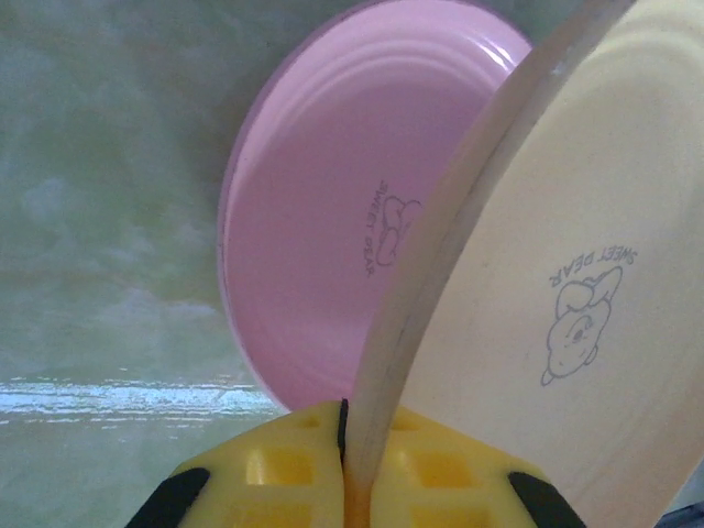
Need depth of the spot at pixel 690,158 from the camera.
12.7 centimetres
Find the real distance, not the image one, between the spot at pixel 543,200 and the spot at pixel 278,219.
11.2 centimetres
What distance is the spot at pixel 543,200 from the camera at?
10.1 centimetres
Relative to the camera, is the spot at pixel 417,475 nearer than the spot at pixel 9,367? Return a boolean.
True
The spot at pixel 278,219 vs the spot at pixel 92,338, which is nearer the lens?
The spot at pixel 92,338
i need the depth for the spot at pixel 116,439
17.0 centimetres
